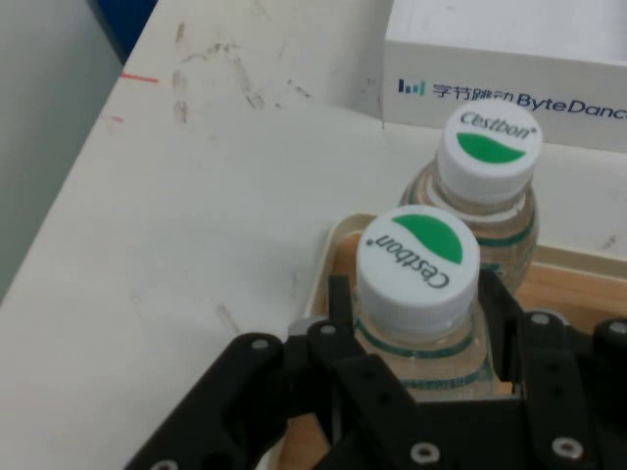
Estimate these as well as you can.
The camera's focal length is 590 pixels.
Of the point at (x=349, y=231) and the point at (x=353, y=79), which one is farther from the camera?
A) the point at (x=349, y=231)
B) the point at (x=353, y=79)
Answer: B
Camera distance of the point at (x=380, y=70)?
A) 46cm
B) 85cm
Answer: A
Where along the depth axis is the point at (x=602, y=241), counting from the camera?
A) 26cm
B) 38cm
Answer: B
